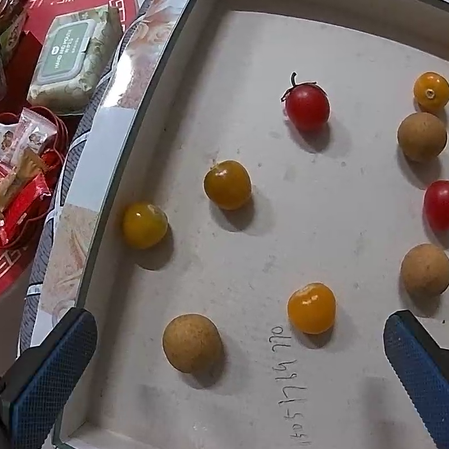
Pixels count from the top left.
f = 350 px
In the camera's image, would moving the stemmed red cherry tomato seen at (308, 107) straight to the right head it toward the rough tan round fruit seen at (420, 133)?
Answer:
yes
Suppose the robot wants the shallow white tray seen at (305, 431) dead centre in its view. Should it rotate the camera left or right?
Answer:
right
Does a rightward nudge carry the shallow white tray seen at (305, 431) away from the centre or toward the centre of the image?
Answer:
away from the centre
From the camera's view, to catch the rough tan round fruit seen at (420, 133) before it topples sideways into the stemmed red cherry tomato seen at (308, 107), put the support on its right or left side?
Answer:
left
